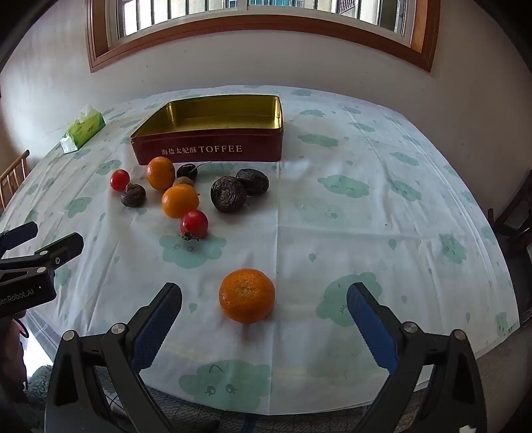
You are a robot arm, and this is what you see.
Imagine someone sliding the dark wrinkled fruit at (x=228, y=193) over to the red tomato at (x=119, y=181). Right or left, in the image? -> Left.
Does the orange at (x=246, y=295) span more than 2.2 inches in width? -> No.
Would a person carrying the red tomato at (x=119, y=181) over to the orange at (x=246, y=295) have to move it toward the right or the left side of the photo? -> Right.
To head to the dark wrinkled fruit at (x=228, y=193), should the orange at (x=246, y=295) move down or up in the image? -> Up.
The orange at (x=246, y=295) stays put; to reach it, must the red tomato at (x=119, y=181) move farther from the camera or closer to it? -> Closer.
